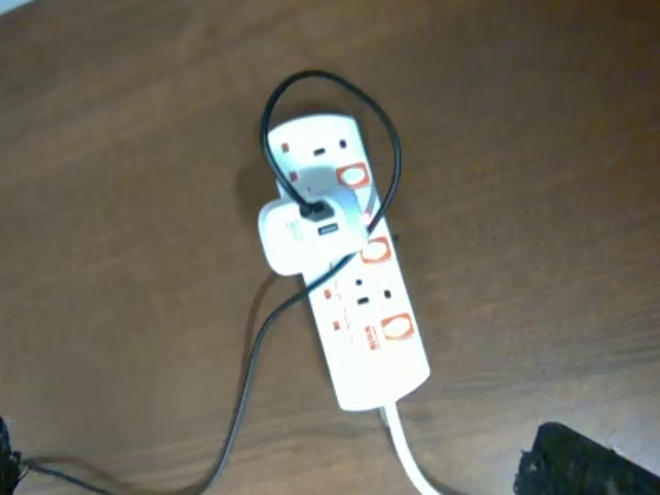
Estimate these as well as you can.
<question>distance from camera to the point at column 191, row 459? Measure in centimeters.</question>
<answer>Depth: 40.8 centimeters.</answer>
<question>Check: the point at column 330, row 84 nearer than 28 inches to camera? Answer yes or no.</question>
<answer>Yes</answer>
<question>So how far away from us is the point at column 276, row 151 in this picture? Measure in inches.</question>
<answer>Maybe 15.3 inches.</answer>
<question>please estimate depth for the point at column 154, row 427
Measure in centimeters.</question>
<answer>The point at column 154, row 427 sits about 41.3 centimeters away.</answer>
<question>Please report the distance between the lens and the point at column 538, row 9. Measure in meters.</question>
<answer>The depth is 0.400 meters.</answer>
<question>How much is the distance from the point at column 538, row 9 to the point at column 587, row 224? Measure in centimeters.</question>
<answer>That's roughly 15.7 centimeters.</answer>
